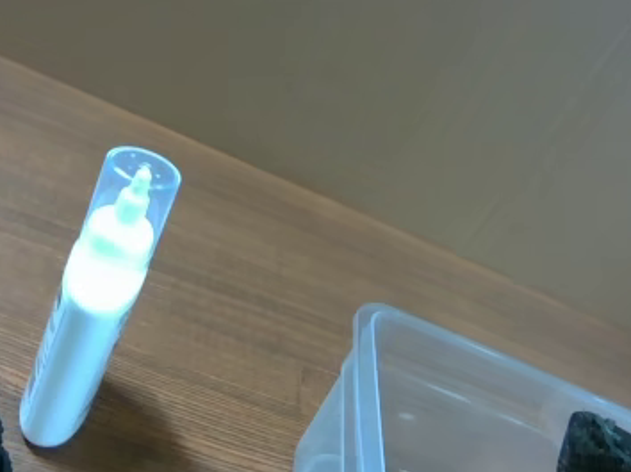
How far are the fingers' ends from the bottle at (136, 189)?
[1] 3.1 inches
[2] 5.8 inches
Answer:
[2]
gripper-frame offset to the container at (430, 446)?
[1] 3.1 inches left; 6.7 inches up; 6.4 inches forward
[2] 3.1 inches left; 6.7 inches down; 6.4 inches forward
[3] 3.1 inches right; 6.7 inches up; 6.4 inches forward
[4] 3.1 inches right; 6.7 inches down; 6.4 inches forward
Answer:
[4]
